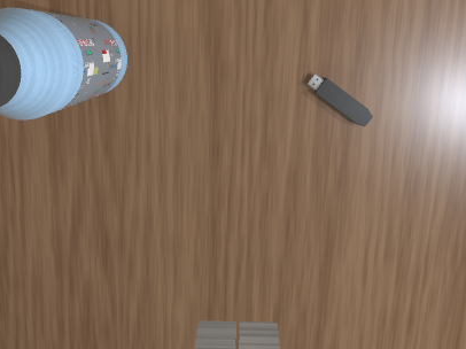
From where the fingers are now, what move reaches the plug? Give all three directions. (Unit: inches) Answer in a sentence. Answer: I'd say 2.4 inches to the right, 1.9 inches up and 6.3 inches forward.
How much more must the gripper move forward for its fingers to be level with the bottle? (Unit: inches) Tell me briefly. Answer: 1.7 inches forward.
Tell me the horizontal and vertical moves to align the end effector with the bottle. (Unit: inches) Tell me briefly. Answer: 3.1 inches to the left and 3.1 inches up, roughly.
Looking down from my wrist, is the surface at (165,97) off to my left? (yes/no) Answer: yes
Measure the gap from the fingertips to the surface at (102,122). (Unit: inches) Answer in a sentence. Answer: The gap is 7.5 inches.
